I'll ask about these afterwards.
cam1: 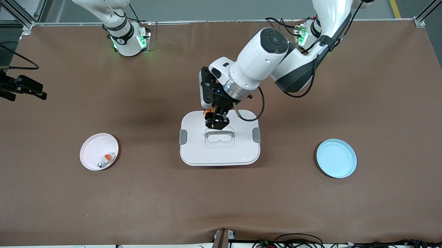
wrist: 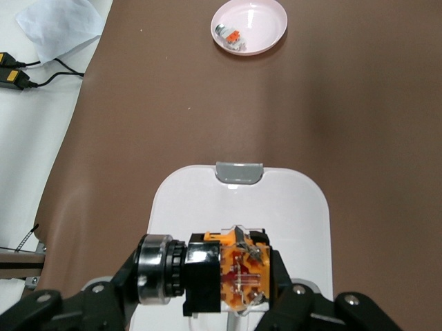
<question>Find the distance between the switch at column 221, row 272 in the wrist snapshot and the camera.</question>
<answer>125 millimeters</answer>
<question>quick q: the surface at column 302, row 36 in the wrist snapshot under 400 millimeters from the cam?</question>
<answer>no</answer>
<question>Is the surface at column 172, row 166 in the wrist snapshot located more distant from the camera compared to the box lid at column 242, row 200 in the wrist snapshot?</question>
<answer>yes</answer>
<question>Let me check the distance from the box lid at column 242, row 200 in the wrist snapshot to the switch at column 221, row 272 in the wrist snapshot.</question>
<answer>235 millimeters</answer>
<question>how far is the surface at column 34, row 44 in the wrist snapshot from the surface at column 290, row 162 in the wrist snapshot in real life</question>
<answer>782 millimeters</answer>
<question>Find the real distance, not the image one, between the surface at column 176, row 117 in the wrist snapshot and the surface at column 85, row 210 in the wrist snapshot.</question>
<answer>275 millimeters</answer>
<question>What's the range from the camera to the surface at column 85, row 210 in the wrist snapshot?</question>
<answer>549 millimeters</answer>
